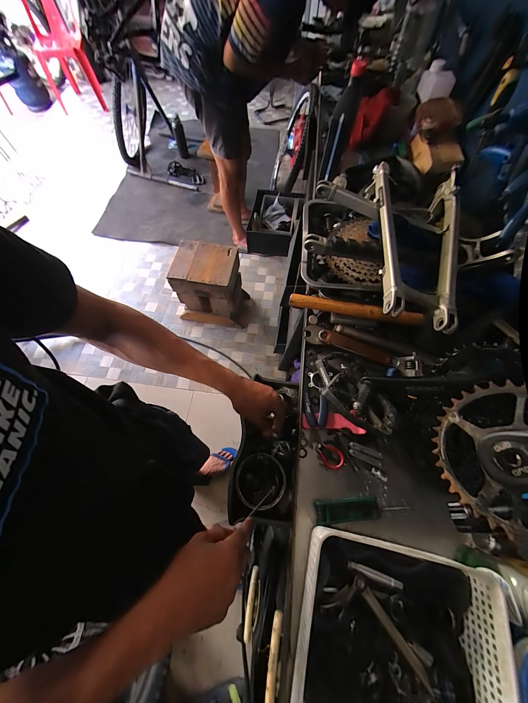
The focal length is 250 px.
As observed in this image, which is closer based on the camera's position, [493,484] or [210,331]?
[493,484]

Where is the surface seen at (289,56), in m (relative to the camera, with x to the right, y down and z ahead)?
(0.101, -1.170, 0.990)

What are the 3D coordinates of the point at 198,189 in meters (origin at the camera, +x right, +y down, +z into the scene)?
(-0.516, -1.269, 1.951)

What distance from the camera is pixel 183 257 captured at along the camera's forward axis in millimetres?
1229

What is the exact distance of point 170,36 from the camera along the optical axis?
86.5cm

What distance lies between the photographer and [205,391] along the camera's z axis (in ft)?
4.443

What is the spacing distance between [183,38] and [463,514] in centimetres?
149.2

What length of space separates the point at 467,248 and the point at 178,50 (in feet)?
3.938

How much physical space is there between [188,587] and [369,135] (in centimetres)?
120.2

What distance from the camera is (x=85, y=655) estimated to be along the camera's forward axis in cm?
25.2

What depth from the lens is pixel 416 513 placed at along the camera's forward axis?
447 mm

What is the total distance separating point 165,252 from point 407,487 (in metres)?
1.852

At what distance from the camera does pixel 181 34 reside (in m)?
0.855

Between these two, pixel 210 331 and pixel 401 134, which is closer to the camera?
pixel 401 134

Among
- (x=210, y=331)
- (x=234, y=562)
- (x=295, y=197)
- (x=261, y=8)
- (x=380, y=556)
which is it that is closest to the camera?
(x=234, y=562)

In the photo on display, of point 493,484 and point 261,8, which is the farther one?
point 261,8

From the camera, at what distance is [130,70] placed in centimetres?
171.4

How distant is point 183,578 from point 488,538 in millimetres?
481

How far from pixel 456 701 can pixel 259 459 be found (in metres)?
0.395

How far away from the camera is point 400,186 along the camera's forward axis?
0.741 metres

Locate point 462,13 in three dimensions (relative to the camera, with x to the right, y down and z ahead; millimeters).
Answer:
(550, -940, 693)

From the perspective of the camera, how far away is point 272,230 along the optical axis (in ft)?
3.822

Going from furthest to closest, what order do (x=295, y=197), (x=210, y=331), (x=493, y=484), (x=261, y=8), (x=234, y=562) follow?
(x=210, y=331), (x=295, y=197), (x=261, y=8), (x=234, y=562), (x=493, y=484)
